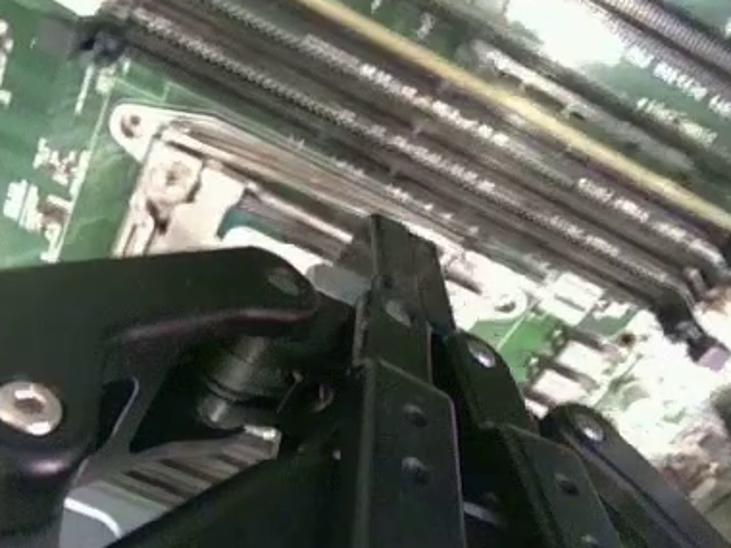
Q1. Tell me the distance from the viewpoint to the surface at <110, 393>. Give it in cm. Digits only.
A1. 9.3

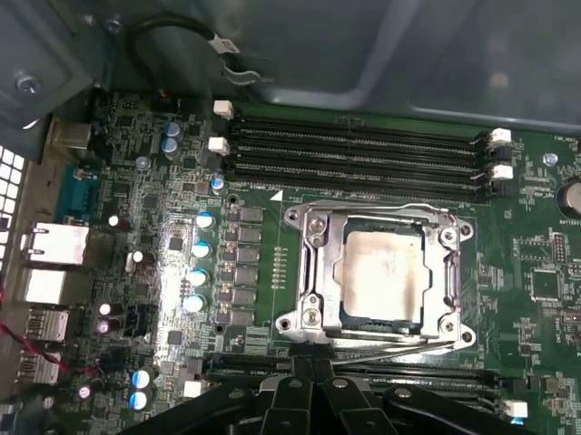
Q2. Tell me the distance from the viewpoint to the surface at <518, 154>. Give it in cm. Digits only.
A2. 20.9

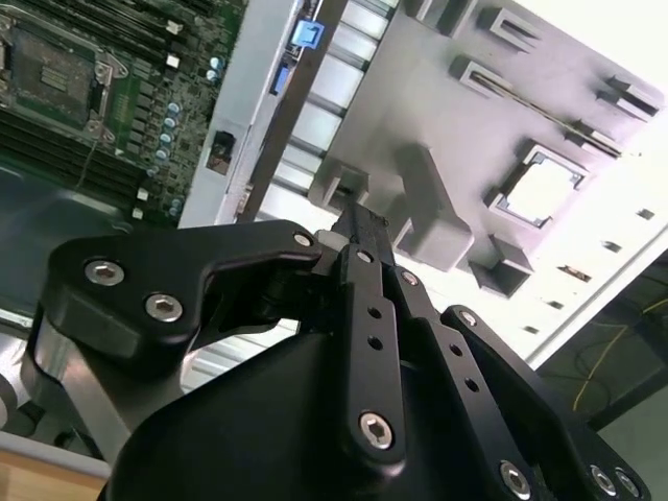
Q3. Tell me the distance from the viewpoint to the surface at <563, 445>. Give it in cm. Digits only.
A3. 8.4

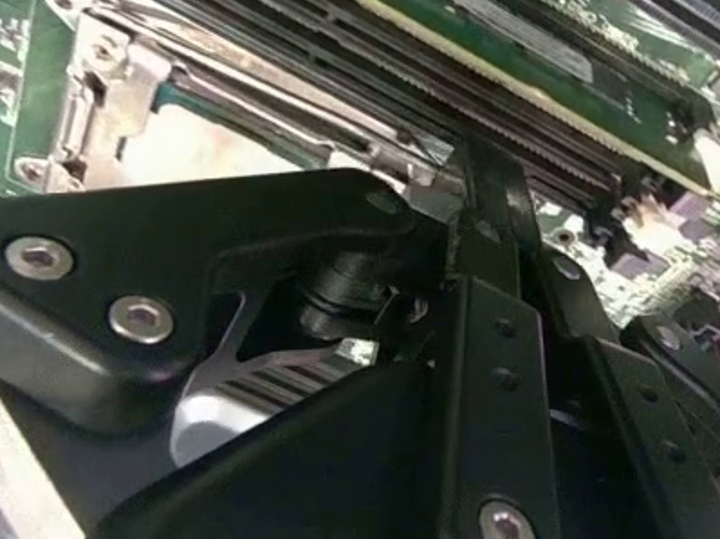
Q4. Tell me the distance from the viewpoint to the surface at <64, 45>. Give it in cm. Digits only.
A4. 17.0

